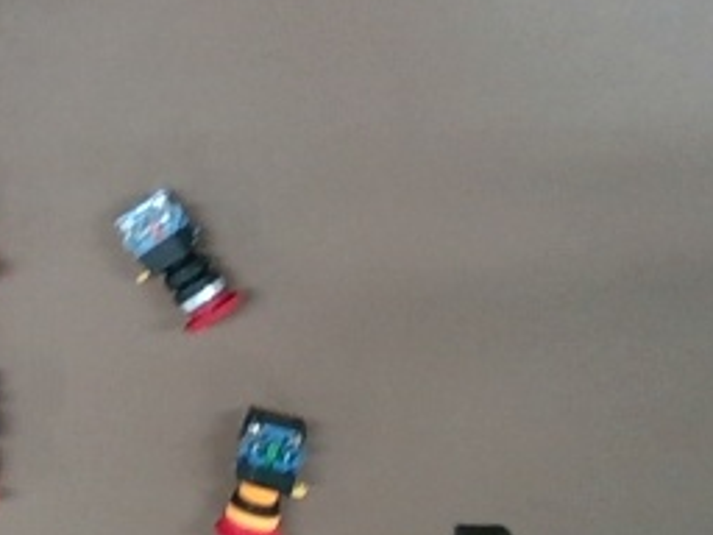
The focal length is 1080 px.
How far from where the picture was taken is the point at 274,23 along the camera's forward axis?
1.958ft

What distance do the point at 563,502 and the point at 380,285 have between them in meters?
0.171

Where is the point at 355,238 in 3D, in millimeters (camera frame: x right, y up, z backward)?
(-2, 18, -625)

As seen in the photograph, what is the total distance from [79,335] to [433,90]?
0.246 meters

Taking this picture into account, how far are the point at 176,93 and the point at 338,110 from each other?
0.092 m

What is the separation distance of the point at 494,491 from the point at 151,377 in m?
0.212

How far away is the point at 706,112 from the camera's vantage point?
2.103 feet

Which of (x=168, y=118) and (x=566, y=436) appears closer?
(x=168, y=118)

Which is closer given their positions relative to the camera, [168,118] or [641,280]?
[168,118]

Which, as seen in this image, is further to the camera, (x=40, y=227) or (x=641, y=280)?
(x=641, y=280)

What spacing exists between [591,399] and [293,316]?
0.181 m

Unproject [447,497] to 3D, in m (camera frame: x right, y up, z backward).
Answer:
(0.051, -0.134, -0.660)

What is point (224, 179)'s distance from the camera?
60.8 cm

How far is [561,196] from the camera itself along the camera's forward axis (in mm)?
638

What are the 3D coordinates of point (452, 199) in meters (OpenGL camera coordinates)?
(0.053, 0.040, -0.629)

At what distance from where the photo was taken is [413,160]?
622 millimetres

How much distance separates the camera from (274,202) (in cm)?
61.5

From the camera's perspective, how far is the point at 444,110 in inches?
24.38

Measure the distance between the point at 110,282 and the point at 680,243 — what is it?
0.329m

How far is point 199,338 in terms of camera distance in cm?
62.3

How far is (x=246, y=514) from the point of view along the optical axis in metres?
0.615
